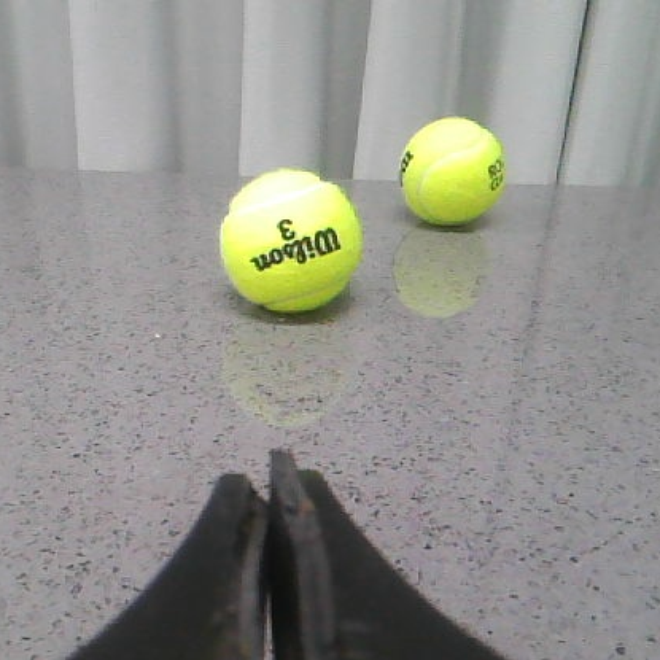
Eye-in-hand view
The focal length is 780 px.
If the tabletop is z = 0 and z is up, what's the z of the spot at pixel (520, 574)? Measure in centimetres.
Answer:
0
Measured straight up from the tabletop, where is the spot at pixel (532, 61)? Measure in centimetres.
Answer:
9
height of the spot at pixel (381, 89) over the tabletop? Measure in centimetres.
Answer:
7
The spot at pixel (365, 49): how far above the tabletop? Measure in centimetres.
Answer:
10
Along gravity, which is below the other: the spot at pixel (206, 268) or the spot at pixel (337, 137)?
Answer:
spot at pixel (206, 268)
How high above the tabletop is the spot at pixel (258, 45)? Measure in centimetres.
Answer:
11
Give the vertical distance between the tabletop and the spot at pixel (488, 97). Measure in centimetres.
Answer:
6
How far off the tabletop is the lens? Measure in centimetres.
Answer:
15
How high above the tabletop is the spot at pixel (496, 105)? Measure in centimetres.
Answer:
6
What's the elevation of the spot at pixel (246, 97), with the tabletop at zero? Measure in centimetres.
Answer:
7
